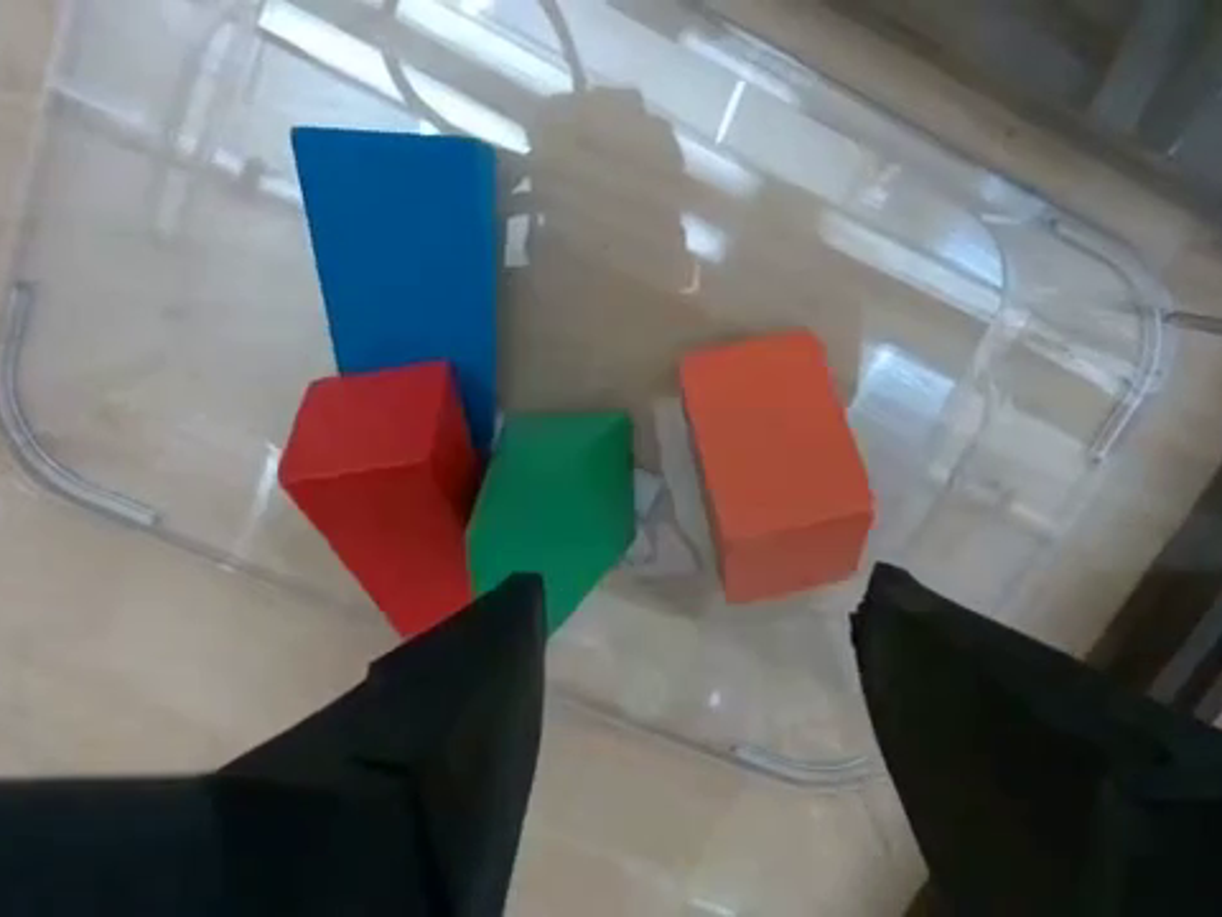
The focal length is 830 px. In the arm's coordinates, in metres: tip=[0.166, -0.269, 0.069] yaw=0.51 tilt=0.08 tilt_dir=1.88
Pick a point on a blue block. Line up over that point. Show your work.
Blue block: pixel (395, 187)
Where the gripper would land: (667, 450)
Error right in the picture ~ -0.049 m
Error up in the picture ~ 0.055 m
Picture right, in the arm's axes = (cos(yaw), sin(yaw)) = (cos(0.51), sin(0.51)) = (0.873, 0.488)
Picture up, in the arm's axes = (-sin(yaw), cos(yaw)) = (-0.488, 0.873)
Move = error right * picture right + error up * picture up = -0.049 * (0.873, 0.488) + 0.055 * (-0.488, 0.873) = (-0.070, 0.024) m
Target = tip + move = (0.166, -0.269) + (-0.070, 0.024) = (0.096, -0.245) m
Distance to move = sqrt((-0.070)**2 + 0.024**2) = 0.074 m
Lined up already (within 0.02 m)? 0.074 >= 0.02, so no
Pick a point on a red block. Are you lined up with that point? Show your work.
Red block: pixel (378, 467)
Where the gripper would land: (667, 450)
Error right in the picture ~ -0.051 m
Error up in the picture ~ 0.009 m (measured parallel to the ground, though from here the point appears below the landing spot)
Picture right, in the arm's axes = (cos(yaw), sin(yaw)) = (cos(0.51), sin(0.51)) = (0.873, 0.488)
Picture up, in the arm's axes = (-sin(yaw), cos(yaw)) = (-0.488, 0.873)
Move = error right * picture right + error up * picture up = -0.051 * (0.873, 0.488) + 0.009 * (-0.488, 0.873) = (-0.049, -0.017) m
Target = tip + move = (0.166, -0.269) + (-0.049, -0.017) = (0.117, -0.286) m
Distance to move = sqrt((-0.049)**2 + (-0.017)**2) = 0.052 m
Lined up (within 0.02 m)? 0.052 >= 0.02, so no
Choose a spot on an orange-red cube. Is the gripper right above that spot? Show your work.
Orange-red cube: pixel (780, 457)
Where the gripper would land: (667, 450)
Error right in the picture ~ 0.019 m
Error up in the picture ~ 0.007 m
Picture right, in the arm's axes = (cos(yaw), sin(yaw)) = (cos(0.51), sin(0.51)) = (0.873, 0.488)
Picture up, in the arm's axes = (-sin(yaw), cos(yaw)) = (-0.488, 0.873)
Move = error right * picture right + error up * picture up = 0.019 * (0.873, 0.488) + 0.007 * (-0.488, 0.873) = (0.013, 0.015) m
Target = tip + move = (0.166, -0.269) + (0.013, 0.015) = (0.179, -0.254) m
Distance to move = sqrt(0.013**2 + 0.015**2) = 0.01985 m
Lined up (within 0.02 m)? 0.01985 < 0.02, so yes
